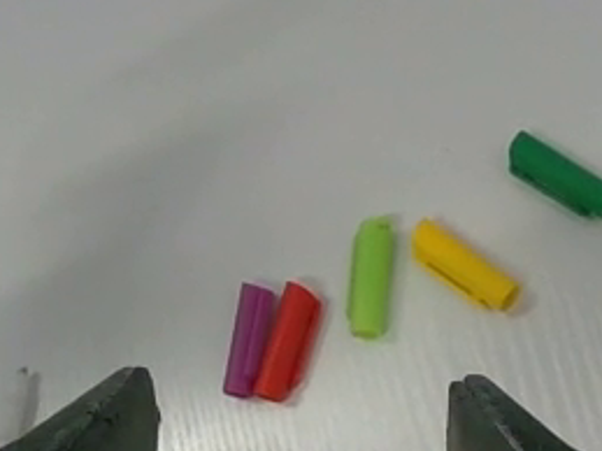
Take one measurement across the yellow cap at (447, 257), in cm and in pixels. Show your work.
True size ≈ 4.3 cm
Edge pixels: (412, 232), (512, 304)
Size in pixels = sqrt((512 - 412)^2 + (304 - 232)^2) = 123 px
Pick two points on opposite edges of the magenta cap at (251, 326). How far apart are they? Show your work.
True size ≈ 4.0 cm
Edge pixels: (239, 397), (259, 287)
Size in pixels = sqrt((259 - 239)^2 + (397 - 287)^2) = 112 px
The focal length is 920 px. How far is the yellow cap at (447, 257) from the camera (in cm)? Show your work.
Distance from the camera = focal length * true size / size in pixels = 920 * 4.3 / 123 = 32.2 cm
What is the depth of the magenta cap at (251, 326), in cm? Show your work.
Distance from the camera = focal length * true size / size in pixels = 920 * 4.0 / 112 = 32.9 cm
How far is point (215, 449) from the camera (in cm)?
32.0
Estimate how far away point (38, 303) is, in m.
0.370
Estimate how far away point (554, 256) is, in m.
0.304
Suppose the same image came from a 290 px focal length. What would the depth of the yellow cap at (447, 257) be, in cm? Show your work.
Distance from the camera = focal length * true size / size in pixels = 290 * 4.3 / 123 = 10.1 cm
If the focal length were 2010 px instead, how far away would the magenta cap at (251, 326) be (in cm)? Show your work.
Distance from the camera = focal length * true size / size in pixels = 2010 * 4.0 / 112 = 71.8 cm
